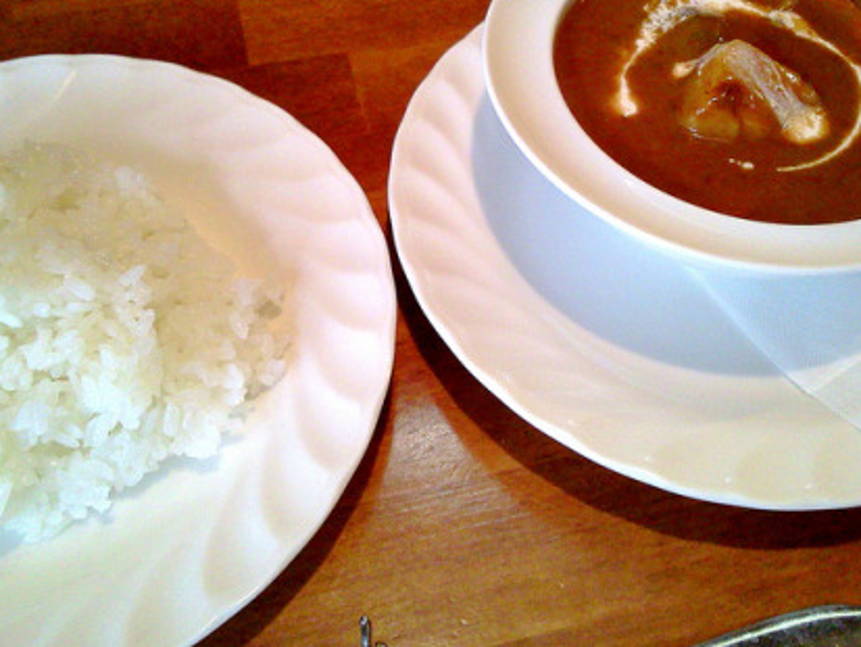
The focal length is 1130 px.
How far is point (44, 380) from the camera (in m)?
0.351
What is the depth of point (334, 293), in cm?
36.4
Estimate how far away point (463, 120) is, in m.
0.408
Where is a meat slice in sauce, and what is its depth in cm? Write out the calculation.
Pixel: (749, 97)
Edges: (676, 74), (826, 117)
Apparent span = √((826 − 676)² + (117 − 74)²) = 156 px
Real span ≈ 5.0 cm
Distance = focal length × real span / apparent span = 1130 × 5.0 / 156 = 36.2 cm
